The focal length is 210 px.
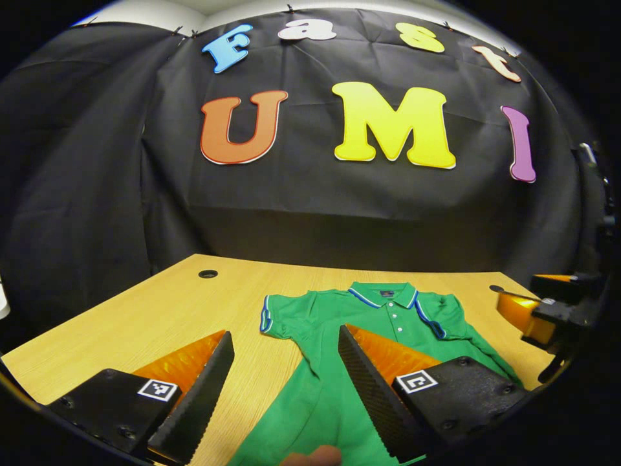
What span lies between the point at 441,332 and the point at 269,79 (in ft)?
2.722

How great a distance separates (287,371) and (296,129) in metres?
0.591

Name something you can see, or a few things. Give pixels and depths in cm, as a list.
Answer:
- green polo shirt (373, 323): 30.7 cm
- wooden desk (147, 323): 22.4 cm

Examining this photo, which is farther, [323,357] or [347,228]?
[347,228]

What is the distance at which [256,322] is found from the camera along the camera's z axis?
0.965ft

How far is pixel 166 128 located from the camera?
49.4cm

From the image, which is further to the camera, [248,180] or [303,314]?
[248,180]

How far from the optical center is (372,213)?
1.685 ft

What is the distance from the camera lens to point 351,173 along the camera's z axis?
503 mm

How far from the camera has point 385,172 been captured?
1.608 feet

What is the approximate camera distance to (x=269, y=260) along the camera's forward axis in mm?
584

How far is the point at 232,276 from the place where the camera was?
1.523 ft

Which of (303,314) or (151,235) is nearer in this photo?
(303,314)

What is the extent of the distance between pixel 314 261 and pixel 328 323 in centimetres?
27.4

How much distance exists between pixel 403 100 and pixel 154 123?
0.825 meters

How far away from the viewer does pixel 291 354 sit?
0.745ft

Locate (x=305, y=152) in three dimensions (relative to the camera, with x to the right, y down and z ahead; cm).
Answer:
(-0.9, -24.0, 50.8)

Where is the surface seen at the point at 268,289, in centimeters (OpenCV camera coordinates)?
(-8.7, 13.8, 42.0)
